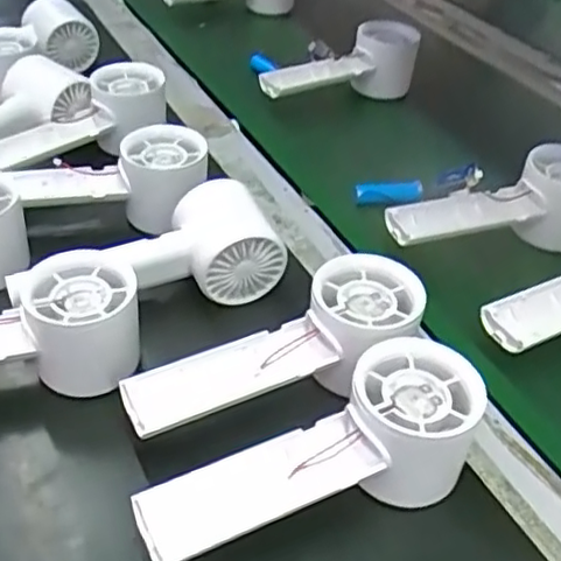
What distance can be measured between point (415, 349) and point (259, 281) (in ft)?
0.395

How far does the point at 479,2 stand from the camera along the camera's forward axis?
156.7cm

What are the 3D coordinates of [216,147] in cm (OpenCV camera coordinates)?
(-5.1, -10.5, 56.5)

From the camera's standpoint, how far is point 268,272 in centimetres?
43.0

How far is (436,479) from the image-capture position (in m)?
0.338

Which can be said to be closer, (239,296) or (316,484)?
(316,484)

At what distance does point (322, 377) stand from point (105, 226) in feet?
0.675

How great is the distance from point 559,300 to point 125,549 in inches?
11.21

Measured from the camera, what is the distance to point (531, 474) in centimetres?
36.0

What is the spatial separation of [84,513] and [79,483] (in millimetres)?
17

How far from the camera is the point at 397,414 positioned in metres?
0.322

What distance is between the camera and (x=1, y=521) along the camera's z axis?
12.54 inches

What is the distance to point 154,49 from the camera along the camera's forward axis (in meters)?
0.719

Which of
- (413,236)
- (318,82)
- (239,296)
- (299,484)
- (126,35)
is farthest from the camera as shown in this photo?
(126,35)

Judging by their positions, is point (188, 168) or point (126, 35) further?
point (126, 35)

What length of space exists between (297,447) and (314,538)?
1.62 inches

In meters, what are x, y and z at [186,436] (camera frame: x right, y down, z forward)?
(-0.048, 0.079, 0.370)

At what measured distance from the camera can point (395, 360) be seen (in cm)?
34.2

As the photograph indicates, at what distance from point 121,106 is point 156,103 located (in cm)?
2.7

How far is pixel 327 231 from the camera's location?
0.512 metres

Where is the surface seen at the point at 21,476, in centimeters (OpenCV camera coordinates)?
(-12.2, 9.3, 34.0)

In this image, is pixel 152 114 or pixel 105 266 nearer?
pixel 105 266

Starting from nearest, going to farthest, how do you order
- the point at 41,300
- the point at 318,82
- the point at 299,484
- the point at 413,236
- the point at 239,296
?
the point at 299,484, the point at 41,300, the point at 239,296, the point at 413,236, the point at 318,82
